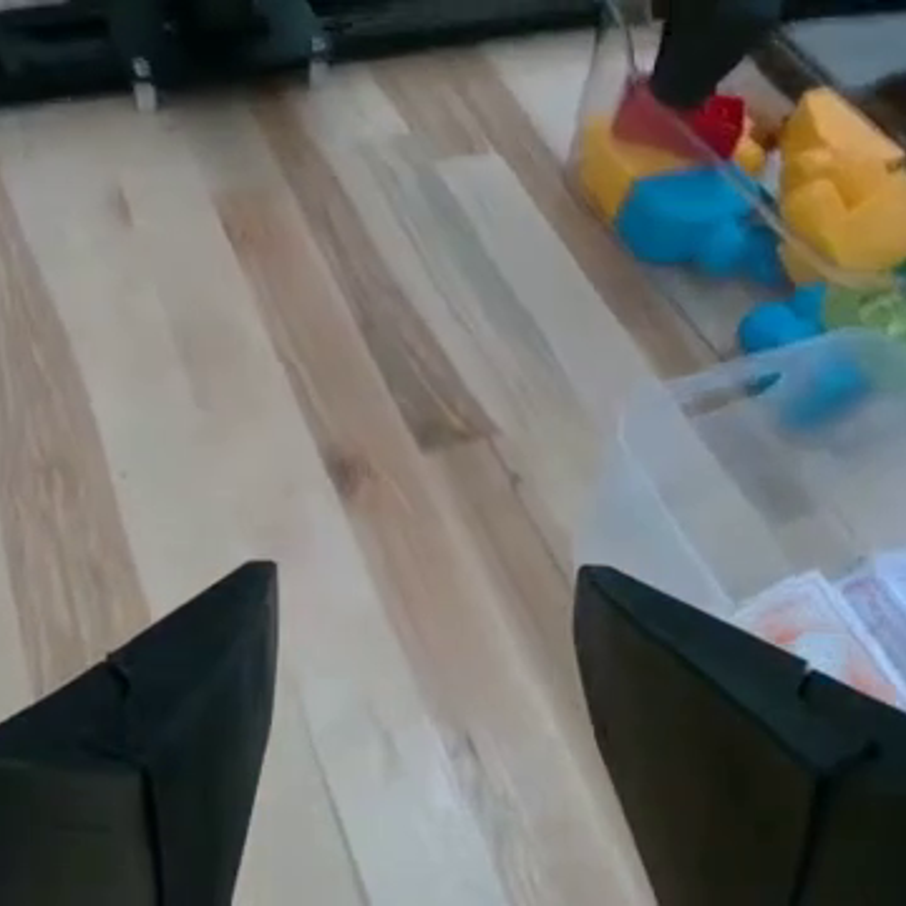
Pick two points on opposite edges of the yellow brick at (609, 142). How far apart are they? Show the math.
Real size ≈ 4.1 cm
Endpoints: (593, 119), (636, 179)
Apparent size = √((636 − 593)² + (179 − 119)²) = 74 px
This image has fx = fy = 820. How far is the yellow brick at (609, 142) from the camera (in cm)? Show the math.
Depth = focal length × real size / apparent size = 820 × 4.1 / 74 = 45.4 cm
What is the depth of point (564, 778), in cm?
29.6
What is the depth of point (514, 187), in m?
0.475
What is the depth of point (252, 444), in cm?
36.2
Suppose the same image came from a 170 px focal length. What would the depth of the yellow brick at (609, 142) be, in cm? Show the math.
Depth = focal length × real size / apparent size = 170 × 4.1 / 74 = 9.4 cm
